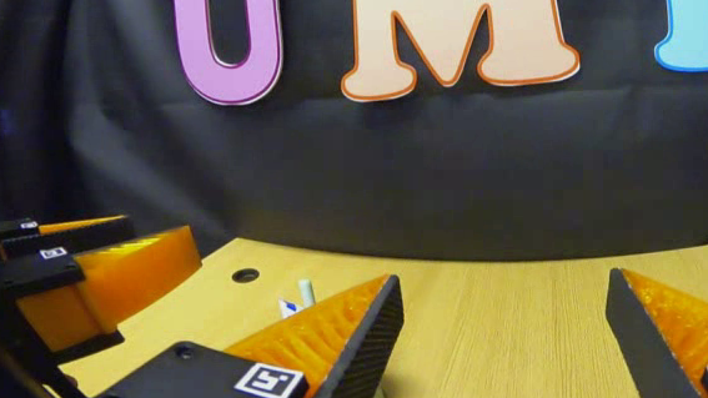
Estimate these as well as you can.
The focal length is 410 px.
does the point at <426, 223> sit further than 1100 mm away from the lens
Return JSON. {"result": false}
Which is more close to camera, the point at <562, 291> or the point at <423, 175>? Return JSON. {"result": "point at <562, 291>"}
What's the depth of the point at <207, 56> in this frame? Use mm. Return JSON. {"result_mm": 666}
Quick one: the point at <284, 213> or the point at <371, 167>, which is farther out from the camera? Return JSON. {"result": "point at <284, 213>"}
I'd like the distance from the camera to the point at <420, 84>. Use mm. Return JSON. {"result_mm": 568}
